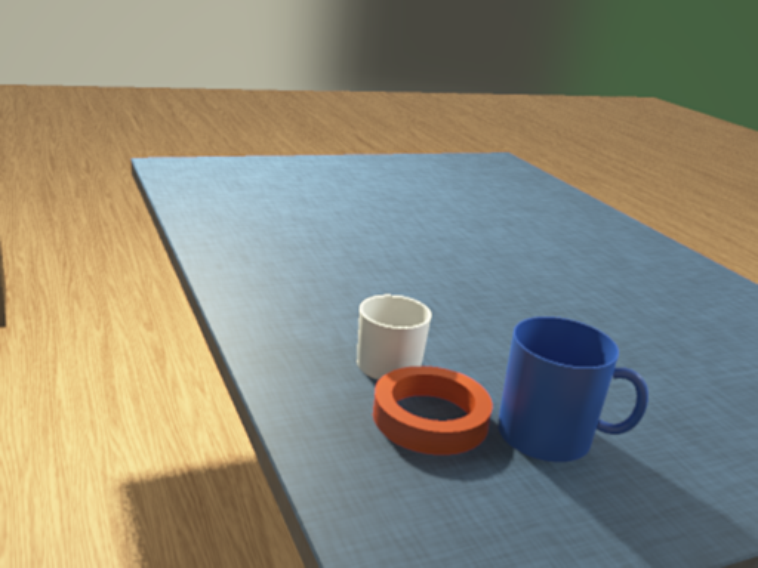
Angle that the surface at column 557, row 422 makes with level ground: 88 deg
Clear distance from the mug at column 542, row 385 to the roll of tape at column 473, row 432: 0.9 centimetres
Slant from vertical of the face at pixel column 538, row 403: 2 deg
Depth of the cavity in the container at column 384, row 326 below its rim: 5.4 centimetres
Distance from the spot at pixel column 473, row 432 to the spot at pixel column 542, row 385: 7.3 centimetres
